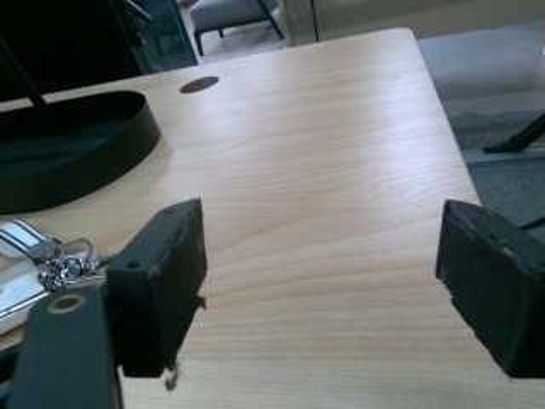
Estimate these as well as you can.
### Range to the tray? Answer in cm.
Around 39.5 cm.

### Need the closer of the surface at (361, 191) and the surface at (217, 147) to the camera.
The surface at (361, 191).

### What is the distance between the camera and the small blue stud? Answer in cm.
I can't tell, because I don't see any small blue stud.

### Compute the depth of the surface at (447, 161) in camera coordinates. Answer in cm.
Around 20.9 cm.

